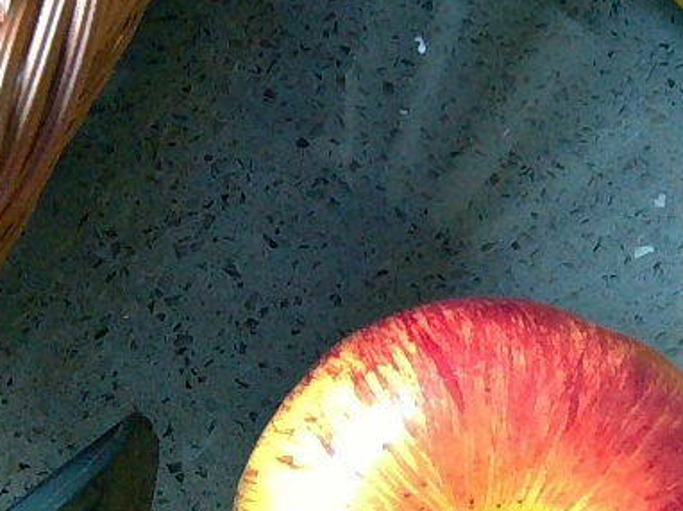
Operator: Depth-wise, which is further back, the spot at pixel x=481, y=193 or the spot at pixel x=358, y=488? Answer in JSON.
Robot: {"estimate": "spot at pixel x=481, y=193"}
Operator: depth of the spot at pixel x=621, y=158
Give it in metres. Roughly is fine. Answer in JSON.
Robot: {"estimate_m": 0.15}
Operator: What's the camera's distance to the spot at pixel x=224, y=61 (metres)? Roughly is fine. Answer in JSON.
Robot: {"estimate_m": 0.16}
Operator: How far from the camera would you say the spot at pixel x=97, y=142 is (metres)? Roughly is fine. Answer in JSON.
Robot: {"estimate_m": 0.15}
